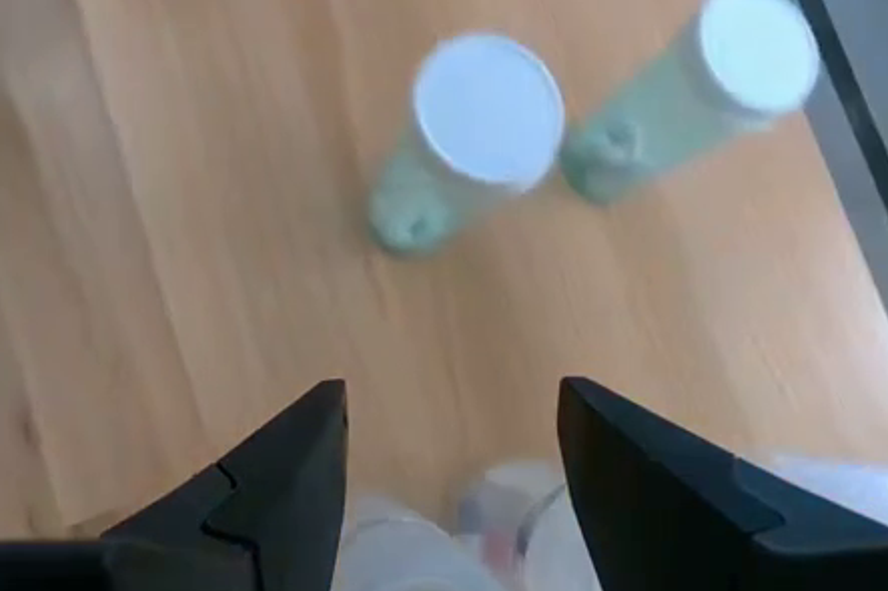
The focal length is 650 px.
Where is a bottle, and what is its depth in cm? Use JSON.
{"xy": [730, 79], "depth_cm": 11.6}
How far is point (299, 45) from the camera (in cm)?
16.6
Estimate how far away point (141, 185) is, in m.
0.150
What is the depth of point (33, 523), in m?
0.261
